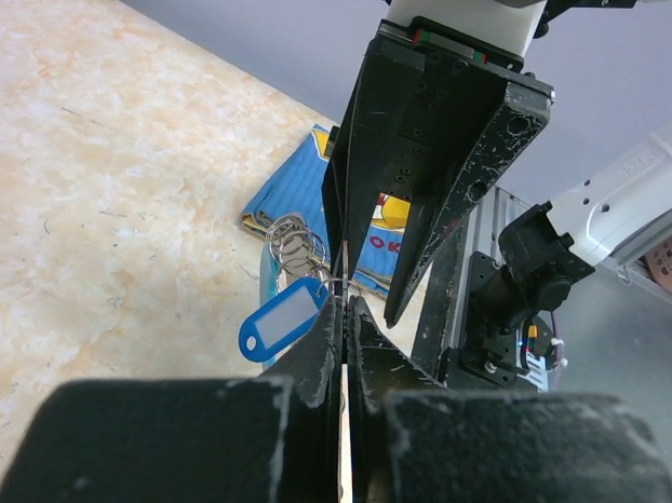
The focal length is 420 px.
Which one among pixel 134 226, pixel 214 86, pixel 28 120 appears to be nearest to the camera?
pixel 134 226

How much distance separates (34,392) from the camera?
295 mm

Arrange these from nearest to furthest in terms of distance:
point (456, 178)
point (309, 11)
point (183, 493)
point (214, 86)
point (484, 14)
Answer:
point (183, 493) → point (484, 14) → point (456, 178) → point (214, 86) → point (309, 11)

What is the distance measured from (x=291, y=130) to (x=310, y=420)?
2.013 feet

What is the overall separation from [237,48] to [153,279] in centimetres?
51.5

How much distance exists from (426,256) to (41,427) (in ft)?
0.575

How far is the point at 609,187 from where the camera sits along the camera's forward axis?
14.75 inches

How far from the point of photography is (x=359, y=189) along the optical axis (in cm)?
18.6

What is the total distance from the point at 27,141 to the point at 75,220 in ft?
0.376

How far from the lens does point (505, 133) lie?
0.166 meters

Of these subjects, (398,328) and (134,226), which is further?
(398,328)

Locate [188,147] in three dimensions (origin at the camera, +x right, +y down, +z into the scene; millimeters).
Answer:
(-179, -127, 515)

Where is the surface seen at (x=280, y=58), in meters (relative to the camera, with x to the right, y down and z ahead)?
(-0.095, -0.330, 0.723)

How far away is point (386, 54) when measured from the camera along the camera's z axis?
155mm

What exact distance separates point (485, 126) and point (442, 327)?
373 mm

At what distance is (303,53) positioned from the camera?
2.315 feet

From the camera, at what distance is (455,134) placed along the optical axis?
0.183 meters

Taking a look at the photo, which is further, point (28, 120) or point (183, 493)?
point (28, 120)

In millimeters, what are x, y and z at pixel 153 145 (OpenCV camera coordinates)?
(-212, -124, 495)

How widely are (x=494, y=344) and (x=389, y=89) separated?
382 millimetres

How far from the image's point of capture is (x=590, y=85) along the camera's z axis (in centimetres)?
60.3

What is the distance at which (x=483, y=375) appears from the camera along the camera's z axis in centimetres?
44.5

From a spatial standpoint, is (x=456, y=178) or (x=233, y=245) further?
(x=233, y=245)
